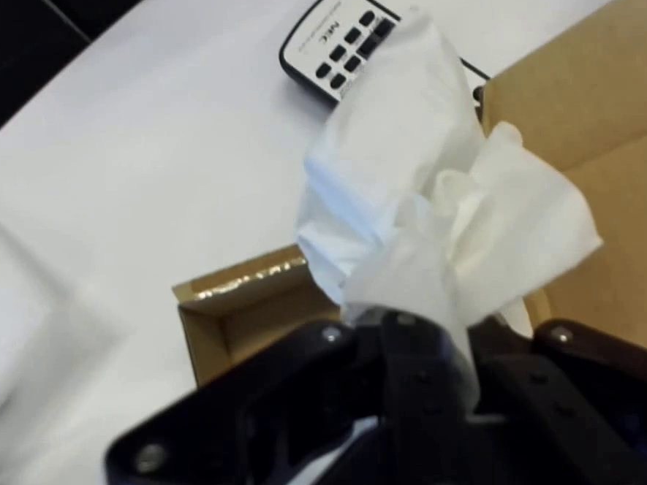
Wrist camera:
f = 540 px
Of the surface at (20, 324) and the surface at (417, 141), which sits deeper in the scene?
the surface at (20, 324)
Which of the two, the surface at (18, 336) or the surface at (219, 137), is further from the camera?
the surface at (219, 137)
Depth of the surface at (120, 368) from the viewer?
~254 mm
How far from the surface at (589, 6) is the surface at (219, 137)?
~184 mm
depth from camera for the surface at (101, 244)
~267 mm
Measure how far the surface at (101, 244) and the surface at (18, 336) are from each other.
~59 mm
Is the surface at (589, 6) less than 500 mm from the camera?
yes
